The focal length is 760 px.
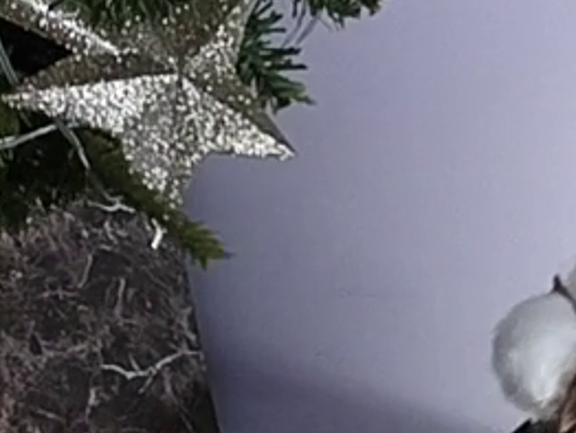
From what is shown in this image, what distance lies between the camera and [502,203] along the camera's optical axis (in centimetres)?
81.5

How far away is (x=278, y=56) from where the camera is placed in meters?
0.28

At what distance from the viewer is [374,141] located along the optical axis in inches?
34.64

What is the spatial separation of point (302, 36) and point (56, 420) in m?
0.58

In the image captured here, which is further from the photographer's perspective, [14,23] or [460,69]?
[460,69]

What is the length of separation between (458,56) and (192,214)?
1.251 feet

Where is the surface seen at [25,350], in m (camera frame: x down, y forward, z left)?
(0.104, 0.541, 0.197)

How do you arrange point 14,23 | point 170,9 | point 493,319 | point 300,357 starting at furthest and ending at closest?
1. point 300,357
2. point 493,319
3. point 170,9
4. point 14,23

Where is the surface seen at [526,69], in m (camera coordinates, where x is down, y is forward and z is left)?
(-0.166, 0.827, -0.275)

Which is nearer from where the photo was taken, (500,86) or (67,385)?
(67,385)

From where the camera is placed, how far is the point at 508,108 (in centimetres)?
82.7

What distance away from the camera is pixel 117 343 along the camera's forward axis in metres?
0.67

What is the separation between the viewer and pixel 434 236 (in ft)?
2.75

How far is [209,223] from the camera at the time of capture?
3.074ft

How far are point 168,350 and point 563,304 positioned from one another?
2.013 feet

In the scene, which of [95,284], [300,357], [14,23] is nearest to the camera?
[14,23]

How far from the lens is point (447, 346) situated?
32.04 inches

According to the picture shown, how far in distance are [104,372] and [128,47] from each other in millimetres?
456

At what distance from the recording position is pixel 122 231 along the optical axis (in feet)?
2.40

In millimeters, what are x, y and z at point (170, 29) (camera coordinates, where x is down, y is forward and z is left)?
(-61, 241, 39)

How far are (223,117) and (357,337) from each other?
2.073ft

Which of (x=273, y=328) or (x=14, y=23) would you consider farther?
(x=273, y=328)

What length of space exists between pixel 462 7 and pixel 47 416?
0.65 m
